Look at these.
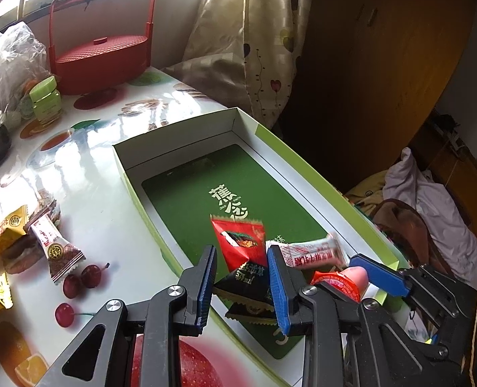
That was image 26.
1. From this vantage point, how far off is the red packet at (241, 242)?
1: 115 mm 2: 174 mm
1
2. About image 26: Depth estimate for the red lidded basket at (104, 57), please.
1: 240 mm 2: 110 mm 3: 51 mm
1
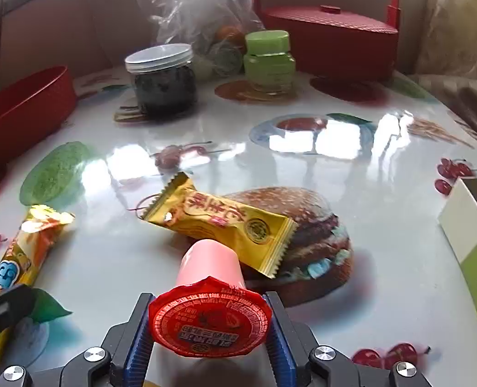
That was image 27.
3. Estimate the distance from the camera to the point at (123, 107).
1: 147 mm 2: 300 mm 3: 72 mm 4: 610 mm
2
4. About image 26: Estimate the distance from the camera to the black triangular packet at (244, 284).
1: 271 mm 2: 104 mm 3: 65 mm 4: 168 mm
2
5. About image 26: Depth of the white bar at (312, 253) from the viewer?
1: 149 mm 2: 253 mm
1
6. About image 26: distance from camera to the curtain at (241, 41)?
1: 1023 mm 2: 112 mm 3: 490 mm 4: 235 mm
3
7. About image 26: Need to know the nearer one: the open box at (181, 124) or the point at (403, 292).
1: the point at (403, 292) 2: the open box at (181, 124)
1
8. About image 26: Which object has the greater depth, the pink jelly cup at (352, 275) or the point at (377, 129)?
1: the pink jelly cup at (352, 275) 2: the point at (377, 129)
2
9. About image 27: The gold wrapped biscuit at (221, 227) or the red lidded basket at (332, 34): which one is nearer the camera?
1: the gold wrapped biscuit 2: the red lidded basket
1
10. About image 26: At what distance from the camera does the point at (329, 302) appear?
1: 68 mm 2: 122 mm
1
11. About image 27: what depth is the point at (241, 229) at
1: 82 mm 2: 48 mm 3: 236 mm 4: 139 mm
4
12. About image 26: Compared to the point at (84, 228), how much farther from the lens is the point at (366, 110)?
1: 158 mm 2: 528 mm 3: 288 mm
2
